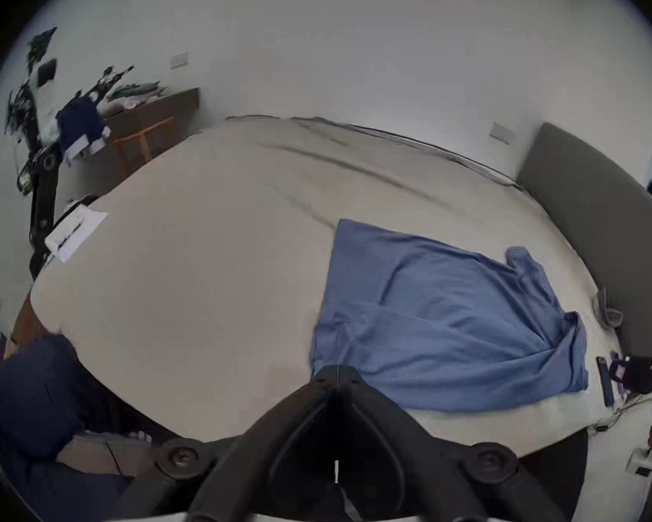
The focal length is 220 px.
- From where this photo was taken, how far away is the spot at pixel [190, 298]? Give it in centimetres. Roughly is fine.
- 33 cm.
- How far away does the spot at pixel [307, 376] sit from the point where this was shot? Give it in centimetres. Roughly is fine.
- 27 cm.
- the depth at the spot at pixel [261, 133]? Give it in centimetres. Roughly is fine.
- 100 cm.
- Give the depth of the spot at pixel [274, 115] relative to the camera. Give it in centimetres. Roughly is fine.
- 124 cm.
